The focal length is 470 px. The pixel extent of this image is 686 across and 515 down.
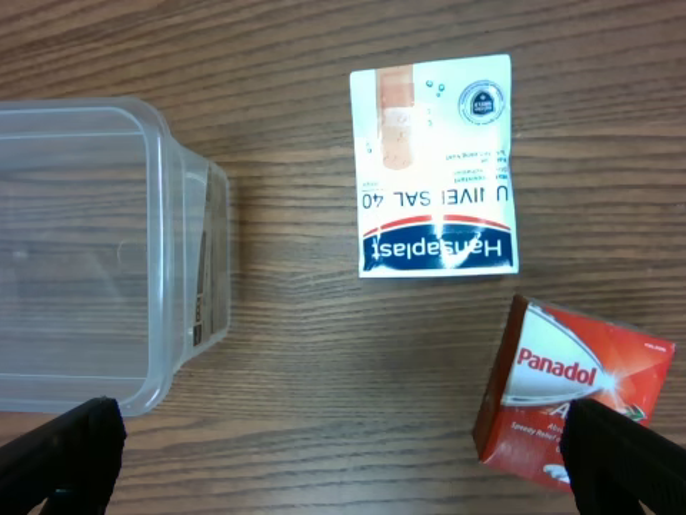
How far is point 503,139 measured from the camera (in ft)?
0.730

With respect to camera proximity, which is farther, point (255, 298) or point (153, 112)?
point (255, 298)

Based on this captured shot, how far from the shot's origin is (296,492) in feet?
0.932

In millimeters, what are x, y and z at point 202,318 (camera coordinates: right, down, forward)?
(-71, 31, 234)

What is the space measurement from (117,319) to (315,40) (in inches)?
8.48

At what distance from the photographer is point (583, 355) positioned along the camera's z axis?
0.229 metres

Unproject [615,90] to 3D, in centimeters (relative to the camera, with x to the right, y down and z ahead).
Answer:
(14.7, -9.0, 25.0)

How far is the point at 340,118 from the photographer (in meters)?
0.274

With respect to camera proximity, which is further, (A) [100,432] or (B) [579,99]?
(B) [579,99]

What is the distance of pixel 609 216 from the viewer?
25.2 centimetres

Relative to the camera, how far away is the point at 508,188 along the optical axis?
0.739ft

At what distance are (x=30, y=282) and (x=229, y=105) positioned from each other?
0.596ft

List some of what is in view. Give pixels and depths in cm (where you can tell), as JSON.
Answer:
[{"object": "red Panadol box", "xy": [569, 394]}, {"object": "white Hansaplast box", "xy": [433, 163], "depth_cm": 23.0}]

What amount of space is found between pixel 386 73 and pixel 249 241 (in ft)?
0.411

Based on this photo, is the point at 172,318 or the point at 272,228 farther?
the point at 272,228

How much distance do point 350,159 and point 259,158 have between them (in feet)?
0.185

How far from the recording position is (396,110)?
23.4 cm

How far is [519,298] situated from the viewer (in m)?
0.252
